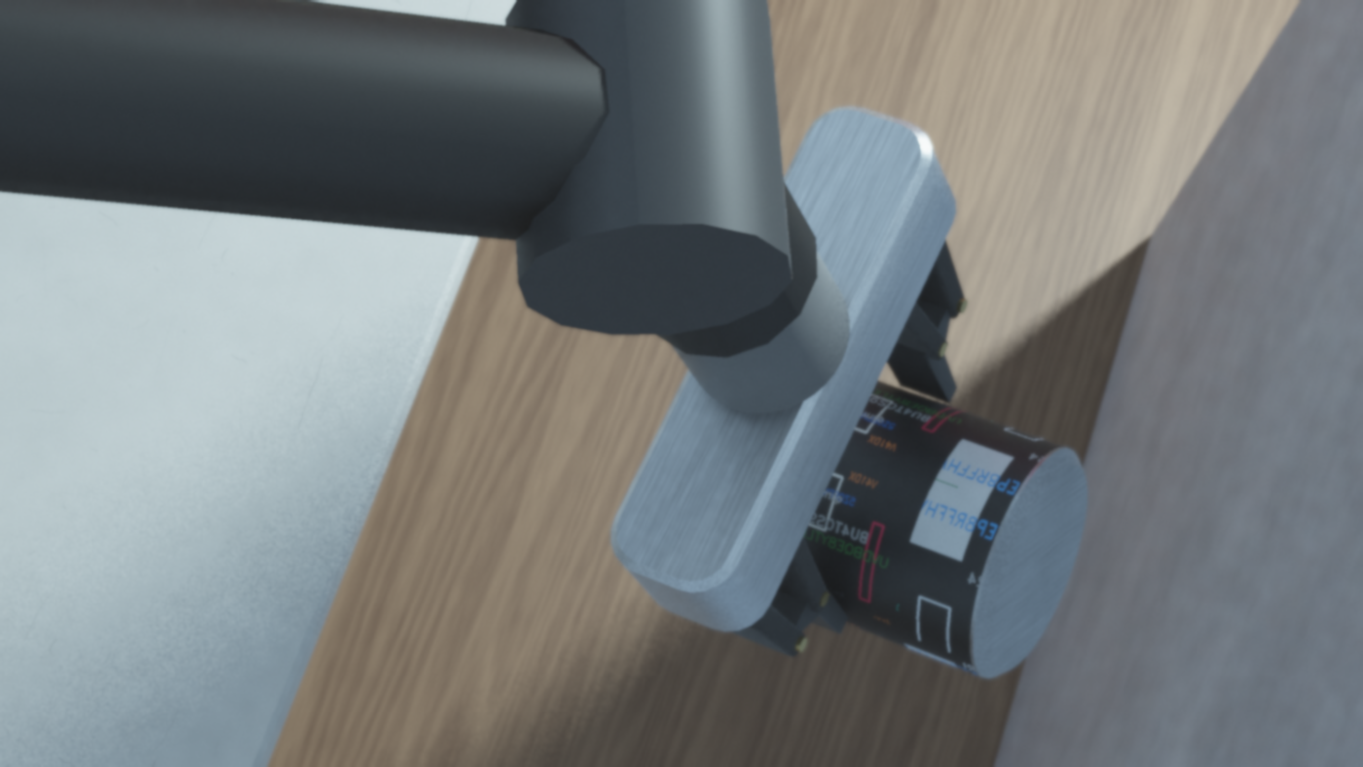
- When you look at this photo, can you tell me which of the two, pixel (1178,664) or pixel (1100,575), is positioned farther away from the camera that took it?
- Pixel (1100,575)
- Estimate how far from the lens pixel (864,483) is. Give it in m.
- 0.91 m
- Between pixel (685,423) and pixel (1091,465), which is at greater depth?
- Pixel (1091,465)
